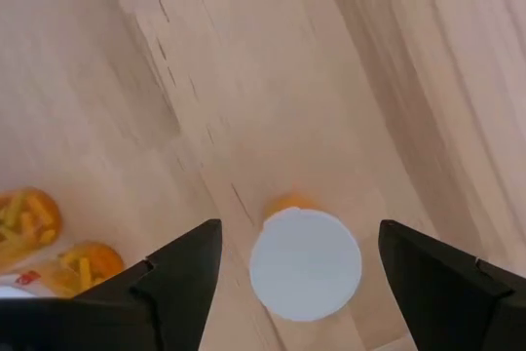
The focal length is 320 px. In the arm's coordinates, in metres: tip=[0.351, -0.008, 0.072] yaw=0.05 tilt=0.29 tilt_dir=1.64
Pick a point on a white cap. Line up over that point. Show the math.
White cap: at (306, 257)
Where the gripper would land: (301, 222)
Offset right in the picture ≈ 0.002 m
Offset up in the picture ≈ -0.014 m
Picture right, in the arm's axes = (cos(yaw), sin(yaw)) = (cos(0.05), sin(0.05)) = (0.999, 0.050)
Picture up, in the arm's axes = (-sin(yaw), cos(yaw)) = (-0.050, 0.999)
Move = offset right · picture right + offset up · picture up = 0.002 · (0.999, 0.050) + (-0.014) · (-0.050, 0.999) = (0.003, -0.014) m
New position = tip + move = (0.351, -0.008) + (0.003, -0.014) = (0.354, -0.022) m
Length of the move = √(0.003² + (-0.014)²) = 0.014 m
Already lined up (within 0.02 m)? 0.014 < 0.02, so yes
